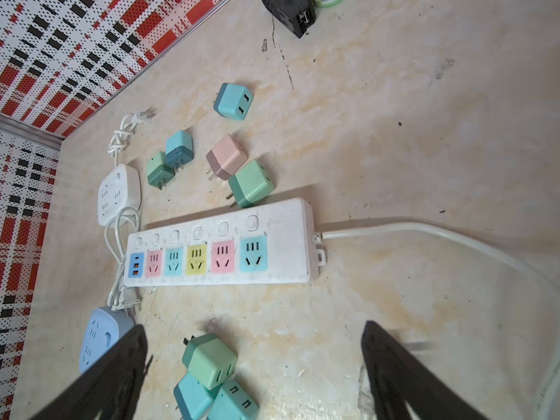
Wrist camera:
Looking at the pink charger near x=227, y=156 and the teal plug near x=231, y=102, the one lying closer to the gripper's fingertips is the pink charger.
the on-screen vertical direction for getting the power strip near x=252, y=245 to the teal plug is up
